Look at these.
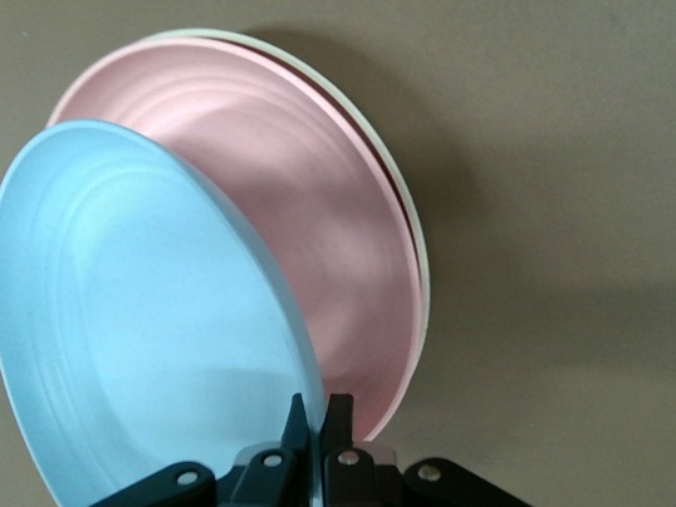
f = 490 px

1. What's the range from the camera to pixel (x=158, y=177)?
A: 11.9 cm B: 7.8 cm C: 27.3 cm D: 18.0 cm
D: 18.0 cm
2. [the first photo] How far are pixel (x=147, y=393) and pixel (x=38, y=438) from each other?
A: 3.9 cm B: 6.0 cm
B: 6.0 cm
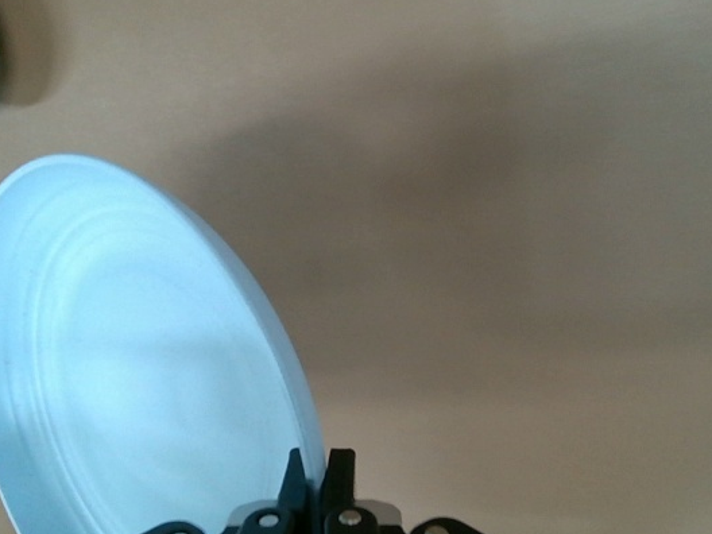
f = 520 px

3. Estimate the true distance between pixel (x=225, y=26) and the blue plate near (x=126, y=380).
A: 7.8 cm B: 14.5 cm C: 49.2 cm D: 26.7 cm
D: 26.7 cm
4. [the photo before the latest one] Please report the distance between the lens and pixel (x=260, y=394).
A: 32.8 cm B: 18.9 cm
B: 18.9 cm
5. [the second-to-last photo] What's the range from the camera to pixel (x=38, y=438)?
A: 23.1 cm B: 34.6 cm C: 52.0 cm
A: 23.1 cm
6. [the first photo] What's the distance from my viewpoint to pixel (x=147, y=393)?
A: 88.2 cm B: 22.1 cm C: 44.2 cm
B: 22.1 cm
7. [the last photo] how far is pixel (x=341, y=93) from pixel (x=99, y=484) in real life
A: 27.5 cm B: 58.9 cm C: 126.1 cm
A: 27.5 cm
